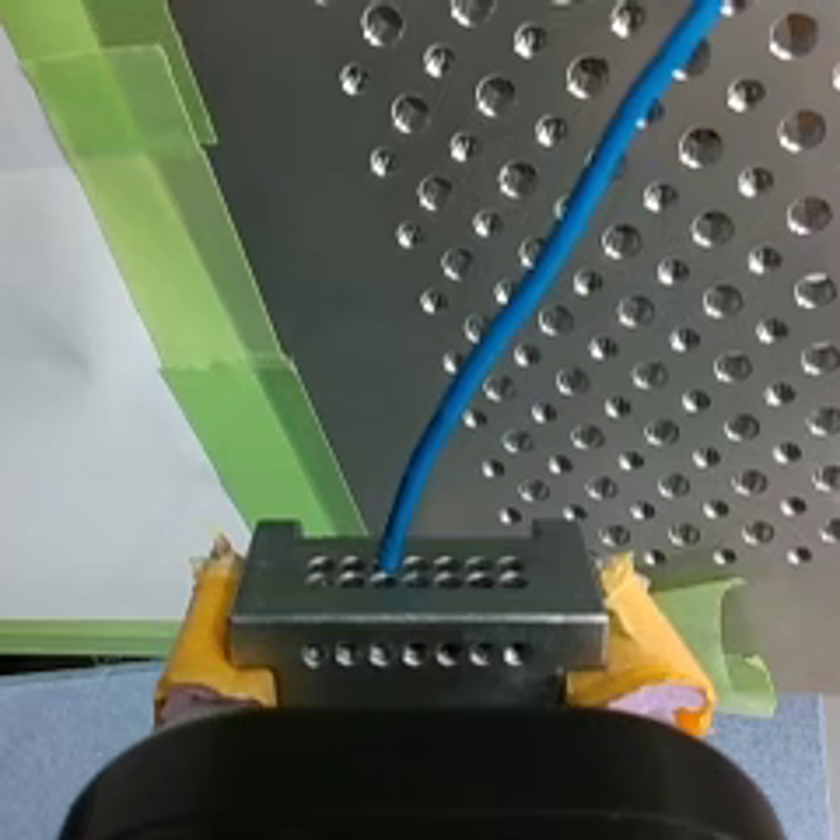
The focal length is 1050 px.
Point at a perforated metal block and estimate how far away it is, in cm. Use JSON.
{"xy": [460, 631], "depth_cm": 10.9}
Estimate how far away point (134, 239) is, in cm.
28.7
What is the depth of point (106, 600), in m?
0.427
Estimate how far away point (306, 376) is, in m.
0.306
